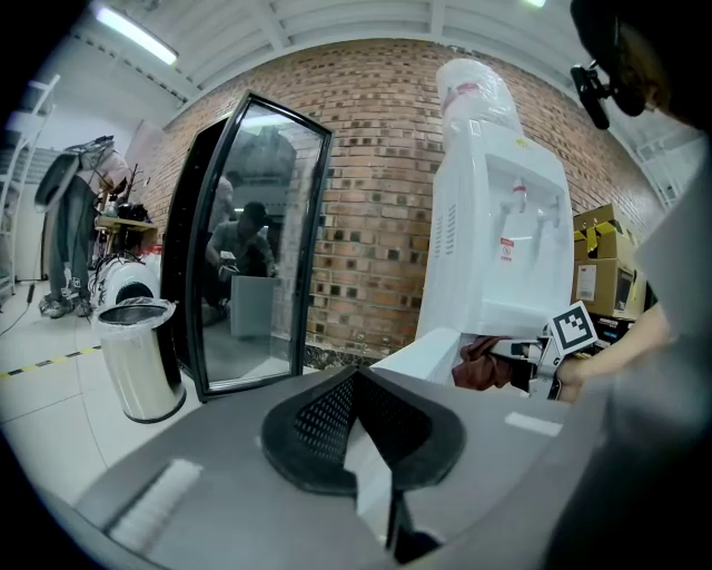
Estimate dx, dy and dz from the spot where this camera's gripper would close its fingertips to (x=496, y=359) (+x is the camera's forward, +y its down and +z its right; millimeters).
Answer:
(116, 78, 238)

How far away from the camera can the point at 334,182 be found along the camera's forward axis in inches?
27.50

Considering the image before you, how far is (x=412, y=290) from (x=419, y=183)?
1.522 ft

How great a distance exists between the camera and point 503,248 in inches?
10.28

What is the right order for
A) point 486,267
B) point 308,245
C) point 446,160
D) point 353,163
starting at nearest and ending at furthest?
point 486,267 < point 446,160 < point 308,245 < point 353,163

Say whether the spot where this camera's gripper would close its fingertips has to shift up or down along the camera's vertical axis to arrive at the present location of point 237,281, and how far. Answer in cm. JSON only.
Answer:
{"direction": "up", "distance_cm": 6.1}

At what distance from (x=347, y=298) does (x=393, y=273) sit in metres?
0.220

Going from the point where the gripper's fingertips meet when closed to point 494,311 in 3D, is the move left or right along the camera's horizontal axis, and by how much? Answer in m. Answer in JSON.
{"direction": "right", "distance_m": 0.238}

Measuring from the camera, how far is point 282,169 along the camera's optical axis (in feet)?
1.566

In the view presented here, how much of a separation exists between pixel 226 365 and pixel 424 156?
3.728 feet

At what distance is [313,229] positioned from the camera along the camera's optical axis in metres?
0.549

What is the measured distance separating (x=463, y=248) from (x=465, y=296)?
0.305 feet

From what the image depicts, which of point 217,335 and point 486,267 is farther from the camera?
point 217,335

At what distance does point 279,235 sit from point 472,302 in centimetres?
55.7

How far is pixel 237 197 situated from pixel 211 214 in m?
0.090

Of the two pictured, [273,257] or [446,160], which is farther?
[273,257]

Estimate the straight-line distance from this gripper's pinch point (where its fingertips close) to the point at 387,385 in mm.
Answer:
28

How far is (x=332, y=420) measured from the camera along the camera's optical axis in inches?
3.04

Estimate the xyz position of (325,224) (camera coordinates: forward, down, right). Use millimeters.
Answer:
(715, -263, -132)

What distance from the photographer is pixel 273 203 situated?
19.04 inches

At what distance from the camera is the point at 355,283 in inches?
27.76

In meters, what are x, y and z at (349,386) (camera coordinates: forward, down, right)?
(0.095, 0.065, -0.003)

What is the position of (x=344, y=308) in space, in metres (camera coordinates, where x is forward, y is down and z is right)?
(0.719, 0.110, -0.047)

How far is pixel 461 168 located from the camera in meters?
0.284

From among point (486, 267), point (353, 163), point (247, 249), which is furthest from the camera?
point (353, 163)

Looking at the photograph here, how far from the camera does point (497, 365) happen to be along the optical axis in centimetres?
21.9

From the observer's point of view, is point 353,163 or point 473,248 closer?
point 473,248
